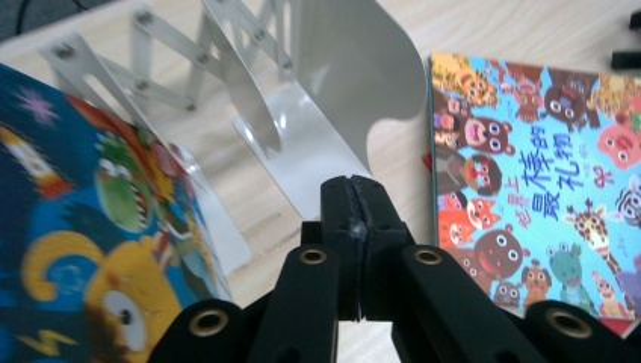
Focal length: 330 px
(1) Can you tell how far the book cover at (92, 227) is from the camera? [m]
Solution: Approx. 0.176 meters.
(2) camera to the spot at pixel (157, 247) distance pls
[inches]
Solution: Approx. 8.7 inches.
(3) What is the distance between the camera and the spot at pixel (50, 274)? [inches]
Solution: Approx. 5.6 inches.
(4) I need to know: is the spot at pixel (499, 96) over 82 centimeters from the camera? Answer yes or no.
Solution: No.
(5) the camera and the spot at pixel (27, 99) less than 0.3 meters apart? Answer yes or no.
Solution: Yes.
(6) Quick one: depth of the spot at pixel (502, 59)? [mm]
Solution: Approx. 409 millimeters.
